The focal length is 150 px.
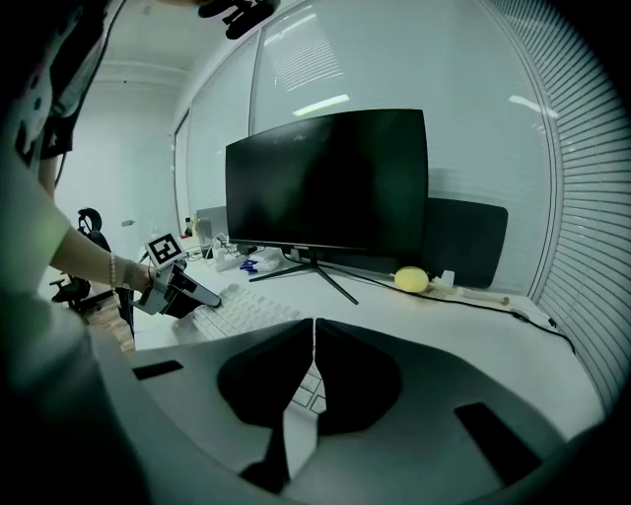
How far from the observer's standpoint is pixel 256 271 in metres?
0.51

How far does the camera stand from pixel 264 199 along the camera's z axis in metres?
0.43

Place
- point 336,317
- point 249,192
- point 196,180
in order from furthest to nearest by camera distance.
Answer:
1. point 196,180
2. point 249,192
3. point 336,317

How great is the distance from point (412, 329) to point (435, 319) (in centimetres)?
6.9

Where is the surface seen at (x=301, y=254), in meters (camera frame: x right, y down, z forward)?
(-0.061, 0.026, 0.591)

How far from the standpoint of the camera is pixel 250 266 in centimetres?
49.2

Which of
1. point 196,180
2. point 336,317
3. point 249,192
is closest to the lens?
point 336,317

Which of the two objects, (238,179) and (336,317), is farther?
(238,179)

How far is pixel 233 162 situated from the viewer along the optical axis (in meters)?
0.43

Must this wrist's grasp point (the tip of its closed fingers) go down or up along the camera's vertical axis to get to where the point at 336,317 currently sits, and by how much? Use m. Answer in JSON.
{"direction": "down", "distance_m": 0.098}

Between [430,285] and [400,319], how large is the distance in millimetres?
165

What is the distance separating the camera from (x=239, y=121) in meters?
0.70

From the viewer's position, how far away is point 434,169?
0.34 m

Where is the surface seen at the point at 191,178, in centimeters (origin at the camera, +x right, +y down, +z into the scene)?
(-136.1, -77.1, 125.6)

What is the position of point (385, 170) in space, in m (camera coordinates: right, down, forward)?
(0.157, -0.179, 0.300)

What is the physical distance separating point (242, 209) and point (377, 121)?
47.0cm

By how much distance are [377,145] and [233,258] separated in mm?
606

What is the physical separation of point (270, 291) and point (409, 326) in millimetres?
357

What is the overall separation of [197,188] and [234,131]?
831 mm

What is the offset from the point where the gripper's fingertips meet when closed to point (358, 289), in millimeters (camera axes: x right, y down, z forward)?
(124, 61, 293)

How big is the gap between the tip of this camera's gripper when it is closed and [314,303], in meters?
0.26

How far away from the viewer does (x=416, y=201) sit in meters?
0.29

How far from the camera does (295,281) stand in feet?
1.48

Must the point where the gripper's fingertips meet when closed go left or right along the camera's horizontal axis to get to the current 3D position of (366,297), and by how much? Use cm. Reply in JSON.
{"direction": "right", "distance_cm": 13.7}

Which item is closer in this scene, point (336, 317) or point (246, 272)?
point (336, 317)

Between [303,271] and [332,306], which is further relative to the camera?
[303,271]

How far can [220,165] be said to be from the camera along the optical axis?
2.980 ft
